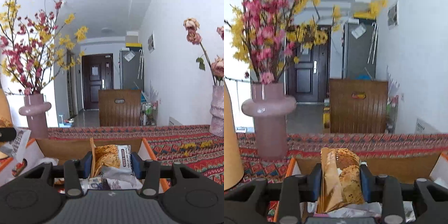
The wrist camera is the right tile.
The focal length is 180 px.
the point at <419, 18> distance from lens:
139.7 cm
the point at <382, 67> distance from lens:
261.1 cm
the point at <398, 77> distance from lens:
203.7 cm
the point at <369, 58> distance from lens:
294.6 cm
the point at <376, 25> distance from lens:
279.7 cm
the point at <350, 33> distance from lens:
282.4 cm
